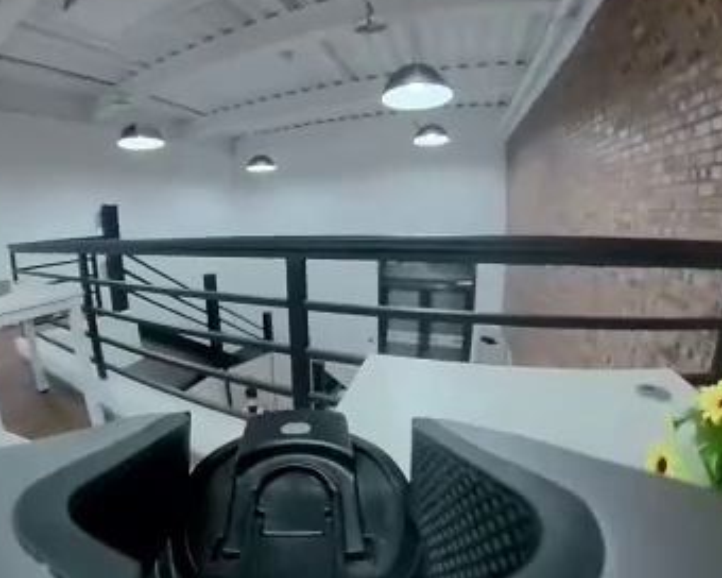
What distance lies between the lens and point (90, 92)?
2.773m

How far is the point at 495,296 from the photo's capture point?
210.20 inches

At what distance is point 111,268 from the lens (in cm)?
260.3

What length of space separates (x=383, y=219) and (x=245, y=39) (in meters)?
3.646

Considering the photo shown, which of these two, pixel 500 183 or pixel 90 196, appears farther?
pixel 500 183

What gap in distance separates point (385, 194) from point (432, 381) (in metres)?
5.180

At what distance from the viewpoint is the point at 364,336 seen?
17.847 ft

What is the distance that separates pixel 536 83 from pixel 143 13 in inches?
140.85

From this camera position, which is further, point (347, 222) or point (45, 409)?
point (347, 222)

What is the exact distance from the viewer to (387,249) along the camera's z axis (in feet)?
3.024

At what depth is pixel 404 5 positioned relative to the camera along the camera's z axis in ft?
6.222

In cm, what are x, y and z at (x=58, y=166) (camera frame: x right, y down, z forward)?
(-363.7, -146.0, 266.7)

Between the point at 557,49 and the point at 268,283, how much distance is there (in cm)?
482.2

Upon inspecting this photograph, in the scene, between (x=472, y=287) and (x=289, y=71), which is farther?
(x=472, y=287)

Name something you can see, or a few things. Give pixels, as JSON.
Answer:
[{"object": "black lid", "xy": [291, 570]}]

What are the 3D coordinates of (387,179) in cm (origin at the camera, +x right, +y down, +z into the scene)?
(48.7, -186.5, 533.9)

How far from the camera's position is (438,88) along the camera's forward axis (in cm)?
186.0

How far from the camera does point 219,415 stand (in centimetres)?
134.8
